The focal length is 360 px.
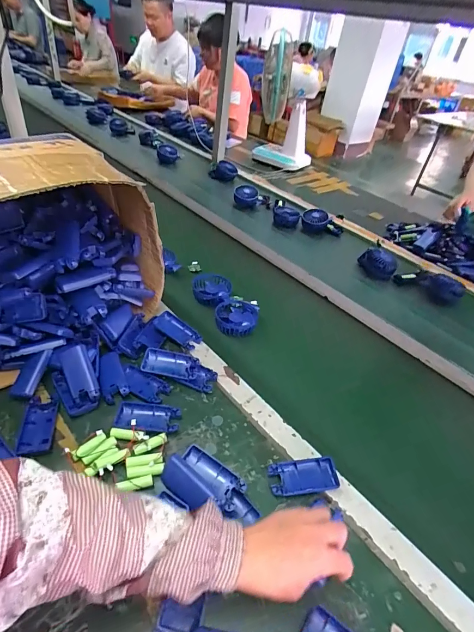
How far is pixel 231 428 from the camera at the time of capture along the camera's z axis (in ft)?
1.83

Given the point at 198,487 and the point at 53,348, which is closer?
the point at 198,487

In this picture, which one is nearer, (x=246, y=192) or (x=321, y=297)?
(x=321, y=297)

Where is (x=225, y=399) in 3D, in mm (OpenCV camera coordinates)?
(-20, 140, 597)

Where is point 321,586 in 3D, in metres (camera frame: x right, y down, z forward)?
(0.099, 0.315, 0.415)

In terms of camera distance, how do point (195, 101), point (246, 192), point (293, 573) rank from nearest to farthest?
1. point (293, 573)
2. point (246, 192)
3. point (195, 101)

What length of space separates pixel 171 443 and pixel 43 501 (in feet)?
0.82

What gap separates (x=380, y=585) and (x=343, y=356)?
0.52m

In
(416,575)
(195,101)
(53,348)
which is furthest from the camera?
(195,101)

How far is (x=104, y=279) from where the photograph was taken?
0.62 m

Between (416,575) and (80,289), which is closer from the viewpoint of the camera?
(416,575)

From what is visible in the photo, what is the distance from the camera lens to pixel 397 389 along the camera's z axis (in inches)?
31.27

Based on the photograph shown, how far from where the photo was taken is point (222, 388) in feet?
2.01

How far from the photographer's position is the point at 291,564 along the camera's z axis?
0.34 m

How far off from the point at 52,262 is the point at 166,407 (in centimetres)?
30.2

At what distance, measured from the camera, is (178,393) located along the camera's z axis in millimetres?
599

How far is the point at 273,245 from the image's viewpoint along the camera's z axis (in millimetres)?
1172

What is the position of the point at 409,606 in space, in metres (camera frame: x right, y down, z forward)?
(0.198, 0.332, 0.407)

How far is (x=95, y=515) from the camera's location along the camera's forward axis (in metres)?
0.30

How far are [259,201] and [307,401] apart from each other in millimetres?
715

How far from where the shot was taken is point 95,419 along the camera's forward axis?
551 millimetres

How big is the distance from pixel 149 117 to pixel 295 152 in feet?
3.10

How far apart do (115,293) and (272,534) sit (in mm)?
462
